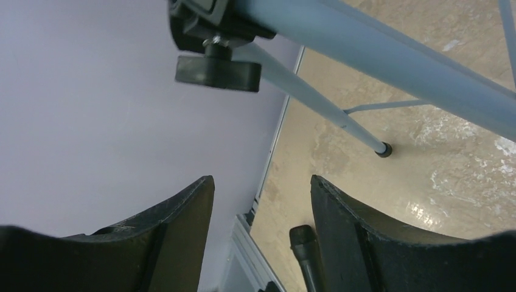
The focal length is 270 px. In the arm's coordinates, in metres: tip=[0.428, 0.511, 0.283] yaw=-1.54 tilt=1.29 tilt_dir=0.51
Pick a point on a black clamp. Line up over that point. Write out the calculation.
Black clamp: pixel (210, 30)
Going straight down, the gripper lands at: (462, 199)
Error right in the picture ≈ 0.050 m, after correcting for the viewing angle (in raw pixels, the point is left of the landing spot)
Error up in the picture ≈ 0.054 m
Picture right, in the arm's axes = (cos(yaw), sin(yaw)) = (cos(-1.54), sin(-1.54)) = (0.031, -1.000)
Picture up, in the arm's axes = (-sin(yaw), cos(yaw)) = (1.000, 0.031)
Move = error right · picture right + error up · picture up = 0.050 · (0.031, -1.000) + 0.054 · (1.000, 0.031) = (0.056, -0.048) m
Target = tip + move = (0.428, 0.511) + (0.056, -0.048) = (0.484, 0.463) m
Length of the move = √(0.056² + (-0.048)²) = 0.074 m
Already lined up (within 0.02 m)? 0.074 ≥ 0.02, so no
